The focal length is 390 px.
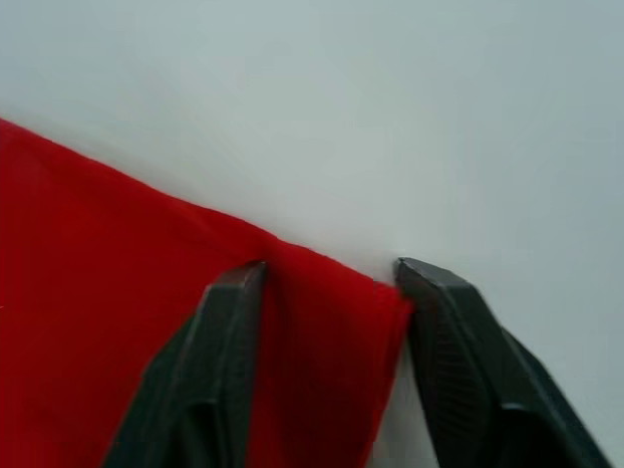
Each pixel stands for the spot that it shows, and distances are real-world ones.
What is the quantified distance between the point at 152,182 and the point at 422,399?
3.62 inches

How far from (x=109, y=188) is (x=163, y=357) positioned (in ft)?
0.197

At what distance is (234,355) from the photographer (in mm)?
65

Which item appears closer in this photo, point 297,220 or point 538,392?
point 538,392

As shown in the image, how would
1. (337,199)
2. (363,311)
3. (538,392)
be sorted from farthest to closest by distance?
1. (337,199)
2. (363,311)
3. (538,392)

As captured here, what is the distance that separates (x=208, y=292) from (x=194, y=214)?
0.112 ft

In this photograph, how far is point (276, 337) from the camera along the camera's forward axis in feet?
0.301

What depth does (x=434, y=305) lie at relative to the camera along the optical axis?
0.073 meters

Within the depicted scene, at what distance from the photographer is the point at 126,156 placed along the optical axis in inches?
4.72

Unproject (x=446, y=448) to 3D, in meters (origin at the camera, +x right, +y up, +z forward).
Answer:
(0.024, -0.038, 0.070)

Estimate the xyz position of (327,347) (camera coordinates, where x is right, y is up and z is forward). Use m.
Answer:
(0.003, -0.024, 0.084)

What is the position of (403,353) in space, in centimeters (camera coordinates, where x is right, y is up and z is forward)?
(2.1, -2.7, 9.2)

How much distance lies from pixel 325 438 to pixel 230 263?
45 mm

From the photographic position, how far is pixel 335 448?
82mm

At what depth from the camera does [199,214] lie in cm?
10.1

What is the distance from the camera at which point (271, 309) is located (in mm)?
93

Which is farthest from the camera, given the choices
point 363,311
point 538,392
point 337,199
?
point 337,199

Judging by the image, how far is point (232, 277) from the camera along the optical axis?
0.078 meters

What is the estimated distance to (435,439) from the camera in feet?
0.239

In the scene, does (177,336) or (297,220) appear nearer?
(177,336)

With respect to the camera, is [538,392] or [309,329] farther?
[309,329]
